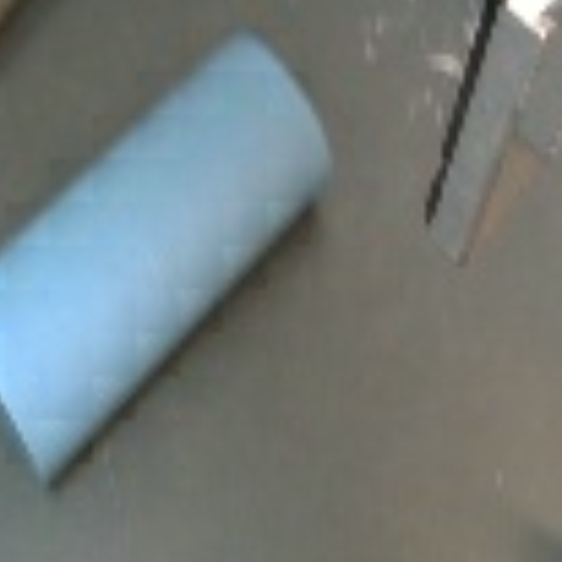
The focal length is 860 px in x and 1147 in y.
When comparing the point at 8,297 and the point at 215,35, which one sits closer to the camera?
the point at 8,297

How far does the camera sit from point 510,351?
235mm

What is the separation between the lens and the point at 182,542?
0.21 meters

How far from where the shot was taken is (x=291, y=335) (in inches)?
9.22

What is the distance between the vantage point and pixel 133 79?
0.27 metres

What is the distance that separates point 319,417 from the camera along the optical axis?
225 mm

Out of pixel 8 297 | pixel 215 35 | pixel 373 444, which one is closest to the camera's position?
pixel 8 297

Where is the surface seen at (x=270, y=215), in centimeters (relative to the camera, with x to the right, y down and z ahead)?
(-0.3, -1.3, 22.8)

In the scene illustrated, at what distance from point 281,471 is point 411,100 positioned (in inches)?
3.97

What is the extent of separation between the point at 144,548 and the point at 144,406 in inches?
1.10

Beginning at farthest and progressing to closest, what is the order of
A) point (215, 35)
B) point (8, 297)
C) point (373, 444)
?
point (215, 35) → point (373, 444) → point (8, 297)

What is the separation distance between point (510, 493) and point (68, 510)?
0.11 metres

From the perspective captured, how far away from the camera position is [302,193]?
234 mm

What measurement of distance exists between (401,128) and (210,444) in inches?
3.78

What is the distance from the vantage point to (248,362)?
0.755ft

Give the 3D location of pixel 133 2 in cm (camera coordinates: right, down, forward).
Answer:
(-5.0, -7.0, 28.1)

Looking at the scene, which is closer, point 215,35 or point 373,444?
point 373,444

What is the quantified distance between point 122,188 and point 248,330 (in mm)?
46

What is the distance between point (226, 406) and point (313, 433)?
0.075ft

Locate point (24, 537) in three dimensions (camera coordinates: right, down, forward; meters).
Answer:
(-0.063, 0.047, 0.208)

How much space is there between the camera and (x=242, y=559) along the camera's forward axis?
21.0 centimetres

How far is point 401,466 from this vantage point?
0.22 m
